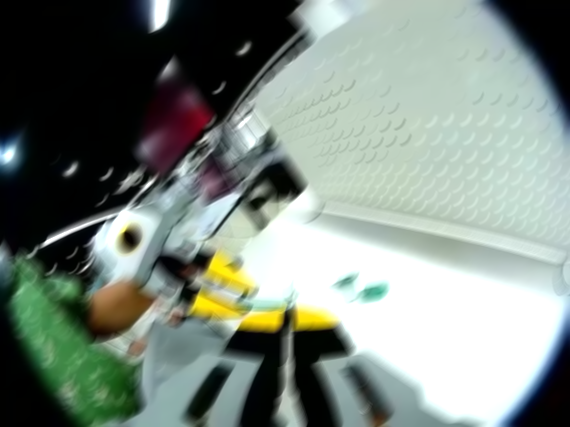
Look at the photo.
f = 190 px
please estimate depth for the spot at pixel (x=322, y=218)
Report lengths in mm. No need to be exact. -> 528 mm
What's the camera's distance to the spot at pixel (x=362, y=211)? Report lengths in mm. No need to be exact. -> 426 mm
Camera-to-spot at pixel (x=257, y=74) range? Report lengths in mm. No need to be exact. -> 3679 mm
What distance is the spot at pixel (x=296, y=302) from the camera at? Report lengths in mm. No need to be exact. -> 351 mm
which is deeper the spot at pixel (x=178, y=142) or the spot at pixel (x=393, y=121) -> the spot at pixel (x=178, y=142)
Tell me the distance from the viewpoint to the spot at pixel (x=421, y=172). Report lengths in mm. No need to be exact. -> 232 mm
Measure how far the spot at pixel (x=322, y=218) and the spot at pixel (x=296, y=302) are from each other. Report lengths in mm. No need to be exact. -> 258 mm
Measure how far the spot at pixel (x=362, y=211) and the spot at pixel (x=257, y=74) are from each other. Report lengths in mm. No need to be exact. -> 5003 mm
